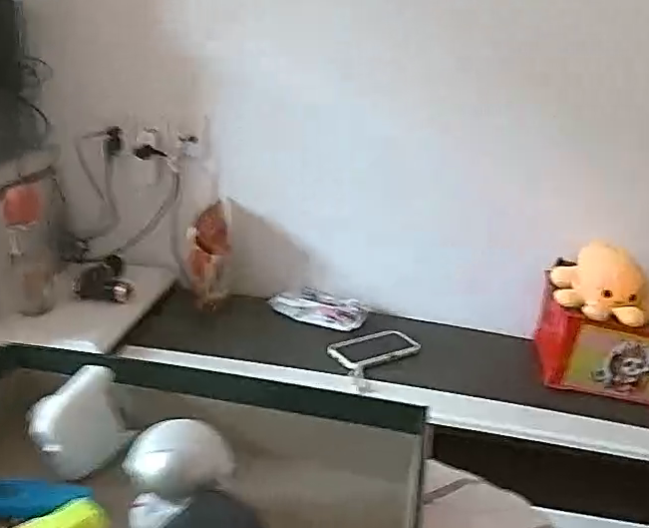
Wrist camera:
Along the camera's viewing axis, the point at (281, 65) is 1.168 m out.
From where the picture was taken, the point at (351, 395) is about 0.337 m away.
The distance from the camera to the point at (619, 245) is 1.172 m.
Going straight from the point at (261, 207) to the point at (351, 395) covers 0.960 m.
The point at (642, 37) has a depth from the camera of 1.039 m.
